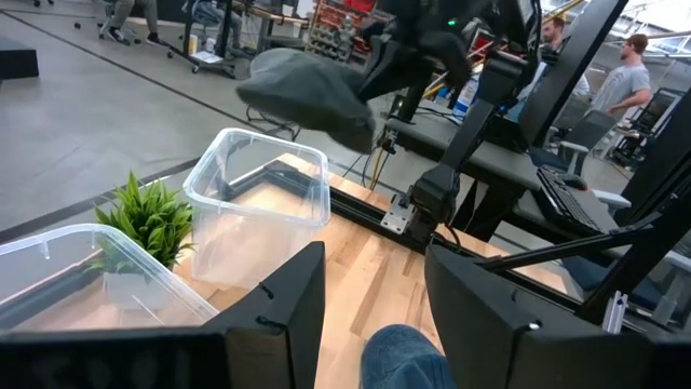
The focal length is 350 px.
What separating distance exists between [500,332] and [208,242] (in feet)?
1.471

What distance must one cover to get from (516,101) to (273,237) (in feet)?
1.627

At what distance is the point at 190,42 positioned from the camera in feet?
13.667

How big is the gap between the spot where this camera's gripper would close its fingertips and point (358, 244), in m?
0.586

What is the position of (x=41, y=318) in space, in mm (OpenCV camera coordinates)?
(-339, 133, 383)

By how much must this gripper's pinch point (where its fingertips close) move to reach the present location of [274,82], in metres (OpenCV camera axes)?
(-0.085, -0.136, 0.246)

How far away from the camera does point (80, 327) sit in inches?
15.27

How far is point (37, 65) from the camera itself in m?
2.702

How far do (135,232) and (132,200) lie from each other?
0.035 m

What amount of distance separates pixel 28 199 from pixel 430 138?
75.17 inches

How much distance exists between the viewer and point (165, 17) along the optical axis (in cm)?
441.1

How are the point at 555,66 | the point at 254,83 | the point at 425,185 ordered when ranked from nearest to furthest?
the point at 254,83, the point at 425,185, the point at 555,66

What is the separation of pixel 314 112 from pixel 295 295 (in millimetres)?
317

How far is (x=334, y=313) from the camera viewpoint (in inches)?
20.46

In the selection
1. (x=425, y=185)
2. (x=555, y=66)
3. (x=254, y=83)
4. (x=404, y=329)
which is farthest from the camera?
(x=555, y=66)

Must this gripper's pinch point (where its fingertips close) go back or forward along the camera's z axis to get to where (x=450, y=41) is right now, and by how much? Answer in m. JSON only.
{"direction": "forward", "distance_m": 0.230}

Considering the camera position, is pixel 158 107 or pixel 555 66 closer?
pixel 555 66

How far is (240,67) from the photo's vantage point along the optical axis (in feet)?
14.460

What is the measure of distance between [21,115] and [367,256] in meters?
2.774

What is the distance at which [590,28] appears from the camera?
0.829m

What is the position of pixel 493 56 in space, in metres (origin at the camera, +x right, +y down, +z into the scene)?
(0.258, -0.250, 0.616)

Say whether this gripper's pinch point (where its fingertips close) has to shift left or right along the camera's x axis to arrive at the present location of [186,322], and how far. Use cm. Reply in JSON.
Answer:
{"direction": "left", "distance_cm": 15.8}

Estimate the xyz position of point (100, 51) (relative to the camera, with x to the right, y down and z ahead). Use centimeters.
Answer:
(-263.3, -155.7, 367.8)

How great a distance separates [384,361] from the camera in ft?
1.412

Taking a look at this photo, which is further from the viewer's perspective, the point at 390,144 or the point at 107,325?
the point at 390,144

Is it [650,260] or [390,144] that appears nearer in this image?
[650,260]

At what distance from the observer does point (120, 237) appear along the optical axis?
320mm
